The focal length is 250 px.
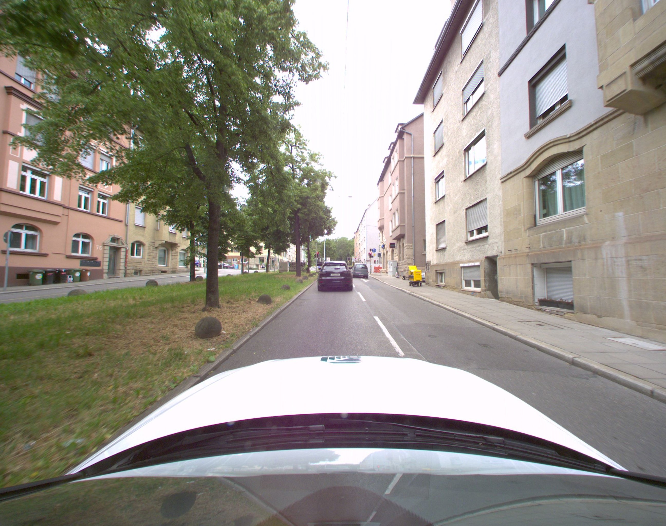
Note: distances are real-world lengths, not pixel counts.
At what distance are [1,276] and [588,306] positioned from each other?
84.4ft

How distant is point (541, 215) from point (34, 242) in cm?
2691

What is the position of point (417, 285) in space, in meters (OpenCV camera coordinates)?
(5.61, 1.63, 17.40)

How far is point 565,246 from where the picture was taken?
279 inches

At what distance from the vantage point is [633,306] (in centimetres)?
541

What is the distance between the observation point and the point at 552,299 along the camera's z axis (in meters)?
7.72

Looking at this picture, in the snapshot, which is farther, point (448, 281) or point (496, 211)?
point (448, 281)

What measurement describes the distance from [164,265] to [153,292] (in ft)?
69.1

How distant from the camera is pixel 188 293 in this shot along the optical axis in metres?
9.17

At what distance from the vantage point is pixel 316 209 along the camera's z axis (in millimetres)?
21481

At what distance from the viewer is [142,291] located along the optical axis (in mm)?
9323

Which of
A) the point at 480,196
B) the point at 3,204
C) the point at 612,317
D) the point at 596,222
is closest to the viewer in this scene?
the point at 612,317

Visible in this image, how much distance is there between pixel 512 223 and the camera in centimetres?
932

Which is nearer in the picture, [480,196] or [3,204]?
[480,196]

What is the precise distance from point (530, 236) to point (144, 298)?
13280 millimetres

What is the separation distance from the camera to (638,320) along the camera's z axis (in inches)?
209

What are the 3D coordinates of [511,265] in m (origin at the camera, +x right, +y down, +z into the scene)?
(6.41, 0.15, 9.19)

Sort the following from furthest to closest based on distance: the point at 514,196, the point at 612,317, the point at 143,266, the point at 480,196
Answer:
the point at 143,266, the point at 480,196, the point at 514,196, the point at 612,317

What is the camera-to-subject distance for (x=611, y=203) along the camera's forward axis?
5.92 meters

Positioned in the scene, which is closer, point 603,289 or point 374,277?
point 603,289

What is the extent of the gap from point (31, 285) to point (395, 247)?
93.2 feet

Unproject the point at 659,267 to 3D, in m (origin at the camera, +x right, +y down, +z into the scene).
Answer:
(6.42, 0.11, 4.97)

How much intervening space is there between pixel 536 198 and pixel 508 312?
4.02 meters
